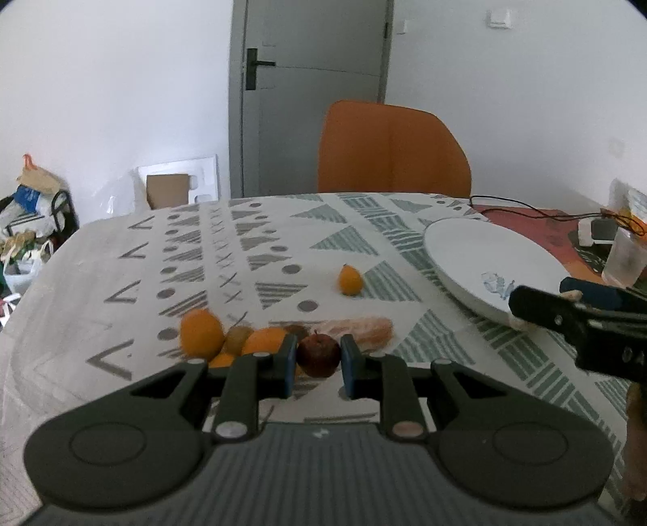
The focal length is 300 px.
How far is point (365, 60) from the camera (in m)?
1.395
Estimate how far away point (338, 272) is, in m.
0.312
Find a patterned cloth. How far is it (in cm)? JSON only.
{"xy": [95, 325], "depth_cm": 21.8}
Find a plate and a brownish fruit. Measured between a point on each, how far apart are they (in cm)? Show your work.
Plate: pixel (481, 260), depth: about 34.6 cm
Brownish fruit: pixel (318, 351), depth: about 13.2 cm
Gap across the image: about 21.2 cm
Depth gap = 34.6 - 13.2 = 21.4 cm
Distance = sqrt(gap across the image^2 + depth gap^2) = sqrt(21.2^2 + 21.4^2) = 30.1 cm
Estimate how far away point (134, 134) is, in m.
1.253
